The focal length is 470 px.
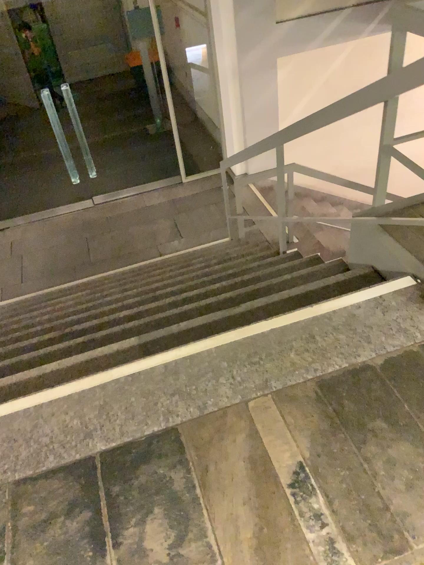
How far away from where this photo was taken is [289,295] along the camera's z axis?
2.19m

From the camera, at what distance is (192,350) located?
177cm

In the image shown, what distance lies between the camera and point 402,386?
1.55 meters

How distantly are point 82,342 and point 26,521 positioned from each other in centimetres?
100

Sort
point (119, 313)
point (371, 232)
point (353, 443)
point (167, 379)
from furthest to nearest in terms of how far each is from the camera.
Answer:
point (119, 313) → point (371, 232) → point (167, 379) → point (353, 443)

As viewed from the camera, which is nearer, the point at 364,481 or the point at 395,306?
the point at 364,481

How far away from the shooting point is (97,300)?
3250 mm

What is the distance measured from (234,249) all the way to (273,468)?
2771mm

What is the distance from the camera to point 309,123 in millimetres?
2297

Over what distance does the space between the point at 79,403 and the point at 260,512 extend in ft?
2.41

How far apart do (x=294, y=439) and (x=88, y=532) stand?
0.65 m

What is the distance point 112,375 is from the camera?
174 cm

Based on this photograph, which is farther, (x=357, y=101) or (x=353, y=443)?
(x=357, y=101)

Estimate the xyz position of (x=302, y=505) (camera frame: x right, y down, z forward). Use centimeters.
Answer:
(25, 64, 130)

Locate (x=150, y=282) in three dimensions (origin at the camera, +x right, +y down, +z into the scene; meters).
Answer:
(-0.44, 0.04, 3.41)

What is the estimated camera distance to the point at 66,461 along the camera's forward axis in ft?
4.90

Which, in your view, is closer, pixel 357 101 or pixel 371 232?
pixel 357 101

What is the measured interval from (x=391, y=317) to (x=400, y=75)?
871 millimetres

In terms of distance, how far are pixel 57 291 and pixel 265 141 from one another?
2.28 m

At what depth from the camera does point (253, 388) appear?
5.31 feet

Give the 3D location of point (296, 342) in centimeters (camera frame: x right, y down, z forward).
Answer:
(32, 25, 176)

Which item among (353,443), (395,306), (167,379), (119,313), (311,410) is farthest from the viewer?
(119,313)

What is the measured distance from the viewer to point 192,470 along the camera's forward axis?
4.67 ft
